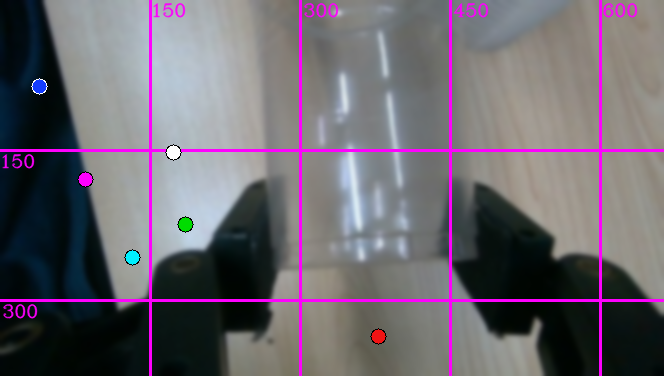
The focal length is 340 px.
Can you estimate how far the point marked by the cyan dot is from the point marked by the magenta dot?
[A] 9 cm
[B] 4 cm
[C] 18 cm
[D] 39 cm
[A] 9 cm
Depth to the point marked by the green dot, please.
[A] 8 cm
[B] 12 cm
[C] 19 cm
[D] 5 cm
[C] 19 cm
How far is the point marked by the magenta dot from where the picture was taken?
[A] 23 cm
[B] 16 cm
[A] 23 cm
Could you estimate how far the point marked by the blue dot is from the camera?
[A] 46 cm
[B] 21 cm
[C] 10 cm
[B] 21 cm
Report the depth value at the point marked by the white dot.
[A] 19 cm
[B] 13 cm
[A] 19 cm
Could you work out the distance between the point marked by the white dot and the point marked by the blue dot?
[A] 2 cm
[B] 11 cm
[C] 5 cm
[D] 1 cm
[B] 11 cm
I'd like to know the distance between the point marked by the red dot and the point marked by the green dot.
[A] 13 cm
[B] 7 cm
[A] 13 cm
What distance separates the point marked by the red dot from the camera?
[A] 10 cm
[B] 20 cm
[B] 20 cm
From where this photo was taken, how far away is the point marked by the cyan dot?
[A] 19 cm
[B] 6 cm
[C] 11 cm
[A] 19 cm
